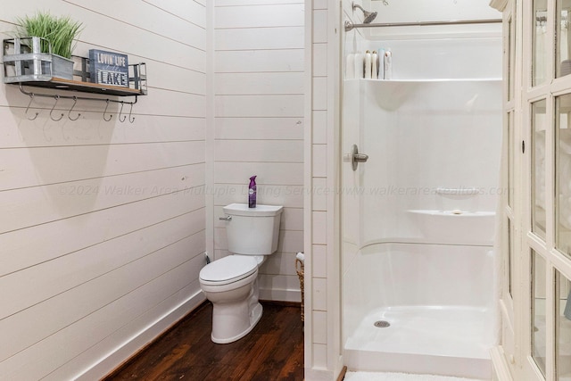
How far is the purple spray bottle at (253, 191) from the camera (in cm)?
358.0
